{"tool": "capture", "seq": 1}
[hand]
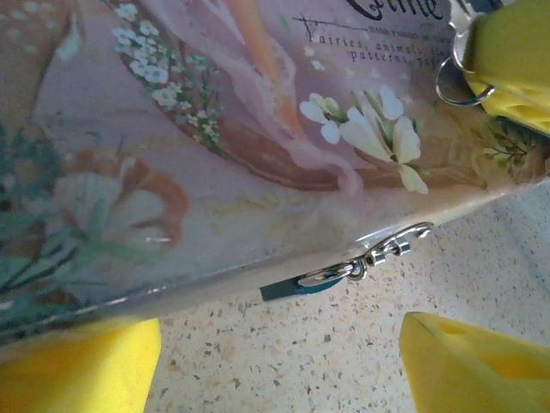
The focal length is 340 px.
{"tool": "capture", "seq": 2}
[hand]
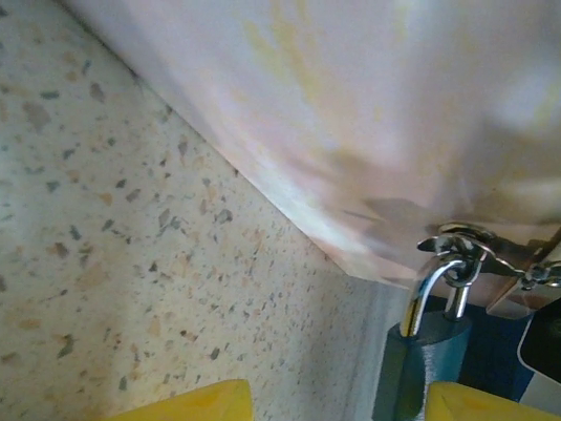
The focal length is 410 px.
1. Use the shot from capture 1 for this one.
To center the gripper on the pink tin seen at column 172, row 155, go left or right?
Left.
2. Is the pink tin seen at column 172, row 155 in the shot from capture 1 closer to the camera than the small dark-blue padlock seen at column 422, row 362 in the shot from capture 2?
Yes.
